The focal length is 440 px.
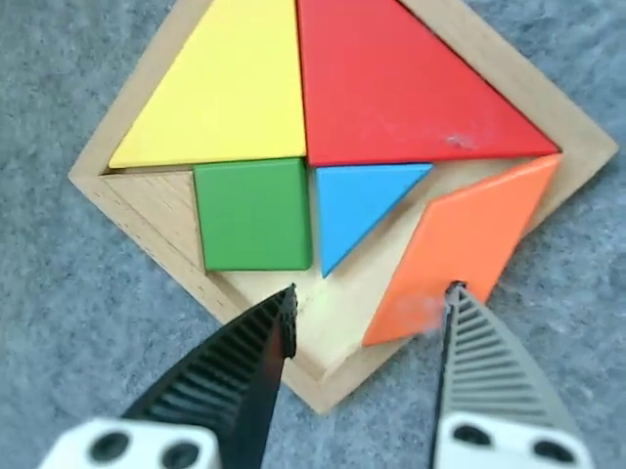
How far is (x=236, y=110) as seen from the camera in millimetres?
133

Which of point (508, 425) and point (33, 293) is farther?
point (33, 293)

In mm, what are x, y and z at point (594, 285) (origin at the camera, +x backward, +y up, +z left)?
(-131, -15, -83)

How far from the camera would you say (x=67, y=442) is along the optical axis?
72 millimetres

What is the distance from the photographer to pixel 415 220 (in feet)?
0.445

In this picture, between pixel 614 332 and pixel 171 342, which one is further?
pixel 171 342

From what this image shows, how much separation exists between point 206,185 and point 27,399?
0.427 ft

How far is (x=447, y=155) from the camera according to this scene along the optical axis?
0.123 meters

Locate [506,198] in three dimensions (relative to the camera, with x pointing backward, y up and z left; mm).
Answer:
(-118, 10, -51)

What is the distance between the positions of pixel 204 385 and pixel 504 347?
0.207 feet

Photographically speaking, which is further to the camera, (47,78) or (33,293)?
(33,293)

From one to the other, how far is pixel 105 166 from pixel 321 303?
0.085 metres

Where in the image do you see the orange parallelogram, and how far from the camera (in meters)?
(465, 249), 0.123 meters

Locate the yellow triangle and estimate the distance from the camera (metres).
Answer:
(230, 98), 0.133 metres

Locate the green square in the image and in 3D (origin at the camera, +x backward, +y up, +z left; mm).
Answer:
(255, 216), at (-139, 6, 18)

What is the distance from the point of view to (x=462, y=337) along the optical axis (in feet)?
0.323

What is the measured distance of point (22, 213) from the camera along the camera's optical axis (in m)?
0.169

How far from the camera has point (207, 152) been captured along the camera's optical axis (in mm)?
138

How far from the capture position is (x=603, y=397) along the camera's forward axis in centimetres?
13.6

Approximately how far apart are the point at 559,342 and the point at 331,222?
7.9cm
